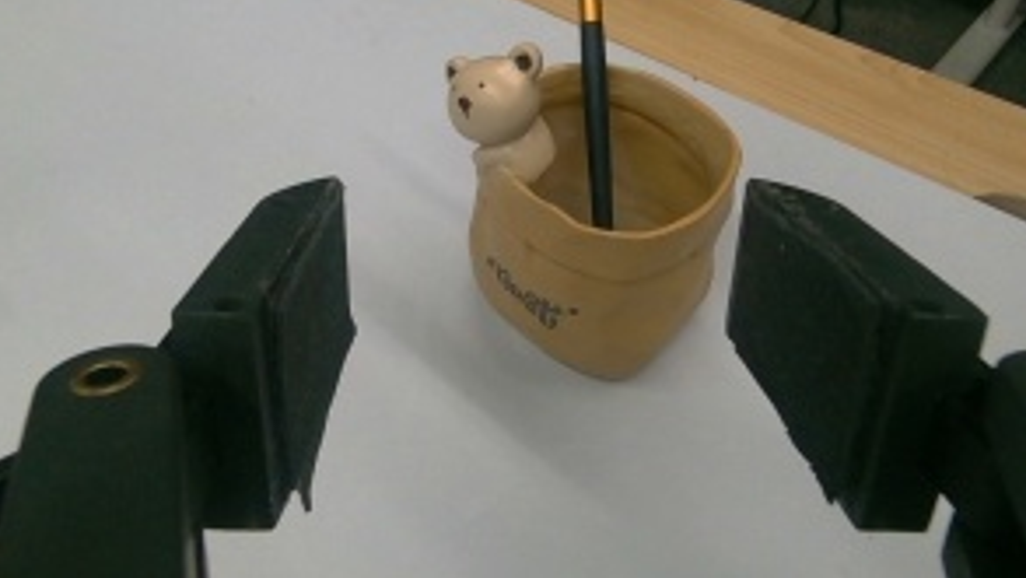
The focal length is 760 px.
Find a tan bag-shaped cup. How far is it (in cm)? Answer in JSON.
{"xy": [593, 289], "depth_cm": 22.0}
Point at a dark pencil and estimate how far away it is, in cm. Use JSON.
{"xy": [593, 40], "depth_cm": 23.2}
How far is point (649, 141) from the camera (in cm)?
25.8
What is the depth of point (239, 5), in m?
0.427
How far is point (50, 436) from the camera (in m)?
0.061
